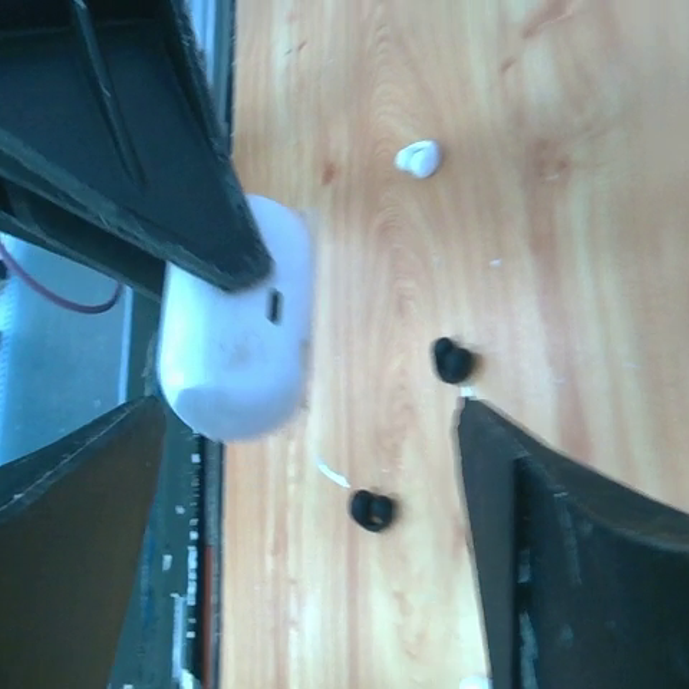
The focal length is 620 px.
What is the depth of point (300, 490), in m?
0.402
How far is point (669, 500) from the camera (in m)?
0.251
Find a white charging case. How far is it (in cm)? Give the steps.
Location: (233, 336)
Edges: (163, 313), (310, 323)
Apparent size = √((310 − 163)² + (323 − 313)²) = 147 px
Real size ≈ 3.8 cm
Distance = focal length × real size / apparent size = 620 × 3.8 / 147 = 16.0 cm
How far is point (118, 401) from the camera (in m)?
0.597
